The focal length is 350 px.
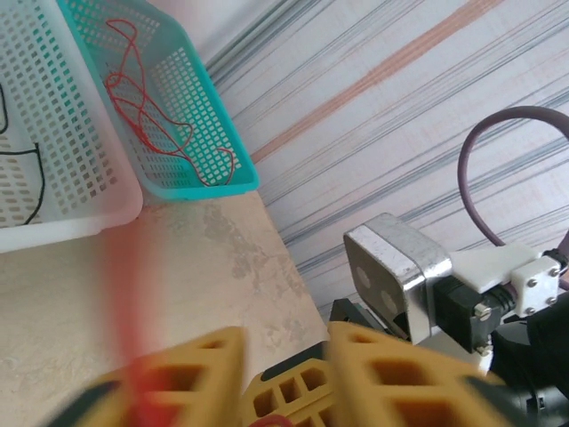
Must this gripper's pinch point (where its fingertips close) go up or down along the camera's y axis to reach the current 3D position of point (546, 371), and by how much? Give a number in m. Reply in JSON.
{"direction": "down", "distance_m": 0.044}

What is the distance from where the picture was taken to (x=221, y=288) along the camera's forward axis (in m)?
0.56

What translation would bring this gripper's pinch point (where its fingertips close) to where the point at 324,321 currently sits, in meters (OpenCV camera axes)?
(0.105, 0.237, 0.758)

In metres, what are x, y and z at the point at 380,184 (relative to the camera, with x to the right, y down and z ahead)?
(0.219, -0.058, 0.760)

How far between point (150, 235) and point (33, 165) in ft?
0.54

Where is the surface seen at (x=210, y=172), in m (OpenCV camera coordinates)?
(-0.126, -0.070, 0.617)

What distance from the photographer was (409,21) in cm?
69.8

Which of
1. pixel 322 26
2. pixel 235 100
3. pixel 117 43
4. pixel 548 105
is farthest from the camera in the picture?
pixel 235 100

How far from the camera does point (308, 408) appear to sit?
144 millimetres

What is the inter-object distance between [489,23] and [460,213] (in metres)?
0.36

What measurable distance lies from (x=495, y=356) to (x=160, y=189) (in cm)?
33.9

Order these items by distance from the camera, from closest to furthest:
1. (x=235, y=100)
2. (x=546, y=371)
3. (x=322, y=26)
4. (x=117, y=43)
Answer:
(x=546, y=371), (x=117, y=43), (x=322, y=26), (x=235, y=100)

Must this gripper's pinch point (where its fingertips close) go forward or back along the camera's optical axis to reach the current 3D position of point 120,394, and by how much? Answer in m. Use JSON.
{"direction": "back", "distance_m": 0.034}

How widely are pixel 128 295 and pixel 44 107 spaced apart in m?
0.23

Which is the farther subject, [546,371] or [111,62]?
[111,62]

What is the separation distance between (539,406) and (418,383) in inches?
5.88

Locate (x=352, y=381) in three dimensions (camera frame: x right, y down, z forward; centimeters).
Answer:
(1.3, 3.2, 6.4)

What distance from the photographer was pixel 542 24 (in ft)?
2.01

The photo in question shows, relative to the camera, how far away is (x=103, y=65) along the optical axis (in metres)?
0.56

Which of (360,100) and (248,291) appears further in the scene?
(360,100)

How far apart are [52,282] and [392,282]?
0.35m

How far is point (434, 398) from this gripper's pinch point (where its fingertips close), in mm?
44

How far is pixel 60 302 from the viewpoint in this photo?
0.35 meters

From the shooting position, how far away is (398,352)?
0.238 ft

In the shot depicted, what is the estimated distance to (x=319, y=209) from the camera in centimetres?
82.3

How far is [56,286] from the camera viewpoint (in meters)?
0.35
